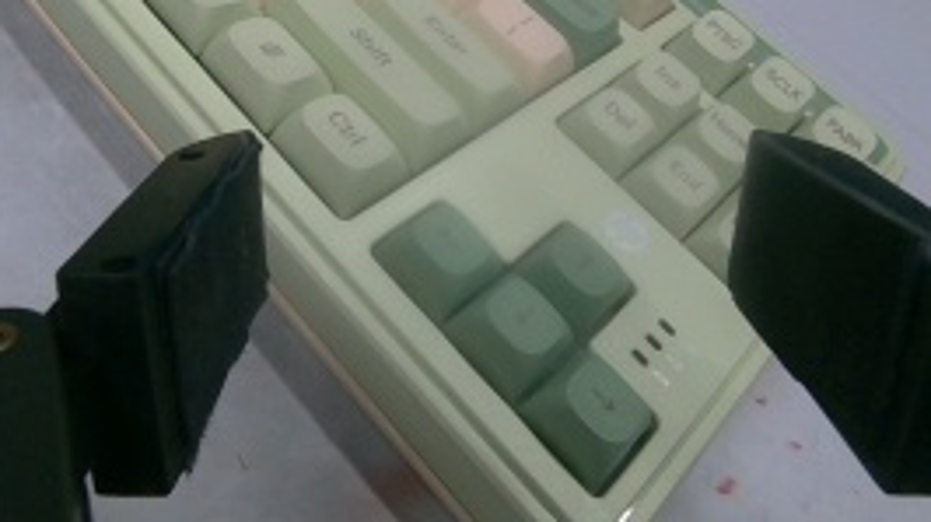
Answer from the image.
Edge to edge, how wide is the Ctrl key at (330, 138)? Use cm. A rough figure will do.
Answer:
2 centimeters.
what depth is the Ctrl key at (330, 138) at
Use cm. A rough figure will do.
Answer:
14 centimeters.
